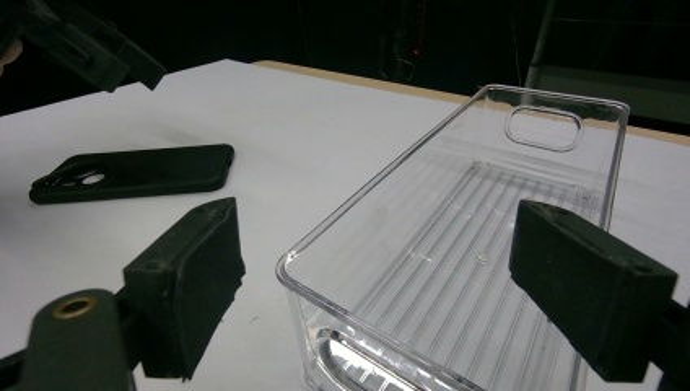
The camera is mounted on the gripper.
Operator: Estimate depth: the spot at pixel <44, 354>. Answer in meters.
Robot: 0.047
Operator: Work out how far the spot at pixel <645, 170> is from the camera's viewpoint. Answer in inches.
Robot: 12.5
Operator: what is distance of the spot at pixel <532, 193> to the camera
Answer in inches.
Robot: 11.4
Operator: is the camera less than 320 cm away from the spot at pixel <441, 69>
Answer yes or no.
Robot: Yes
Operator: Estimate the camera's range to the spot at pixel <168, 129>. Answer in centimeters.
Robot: 42.3
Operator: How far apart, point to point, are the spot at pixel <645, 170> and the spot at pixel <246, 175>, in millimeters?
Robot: 365
